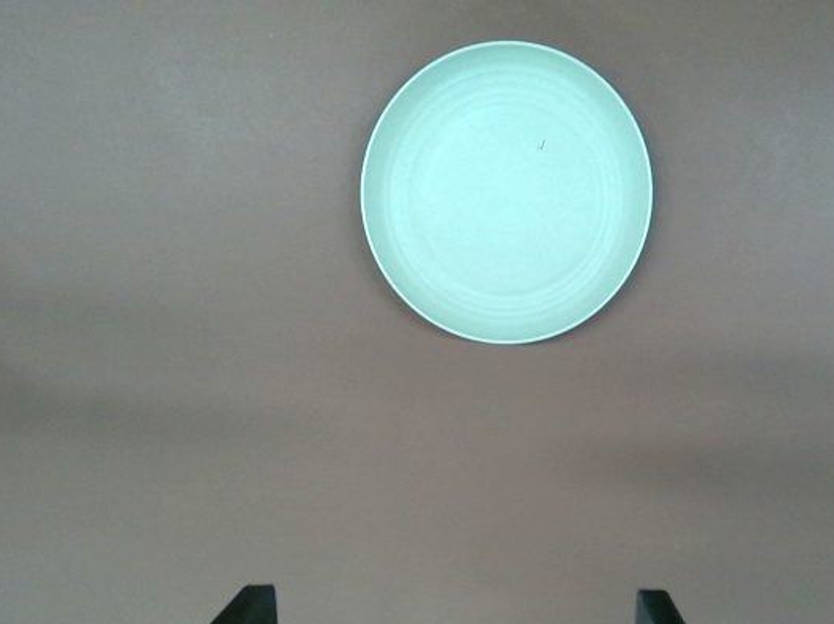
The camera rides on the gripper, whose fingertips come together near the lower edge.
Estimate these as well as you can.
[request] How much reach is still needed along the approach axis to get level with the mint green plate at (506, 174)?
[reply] 34.5 cm forward.
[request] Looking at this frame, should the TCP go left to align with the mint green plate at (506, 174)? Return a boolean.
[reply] false
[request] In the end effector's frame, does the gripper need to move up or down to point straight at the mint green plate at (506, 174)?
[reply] Up.
